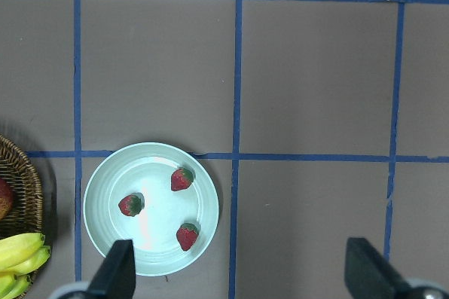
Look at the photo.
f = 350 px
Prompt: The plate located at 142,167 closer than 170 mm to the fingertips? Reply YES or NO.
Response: NO

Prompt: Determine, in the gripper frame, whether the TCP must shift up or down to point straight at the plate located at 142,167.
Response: down

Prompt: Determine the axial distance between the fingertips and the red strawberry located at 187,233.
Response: 328 mm

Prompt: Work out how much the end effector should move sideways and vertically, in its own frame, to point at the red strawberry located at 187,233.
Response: left 58 mm / down 137 mm

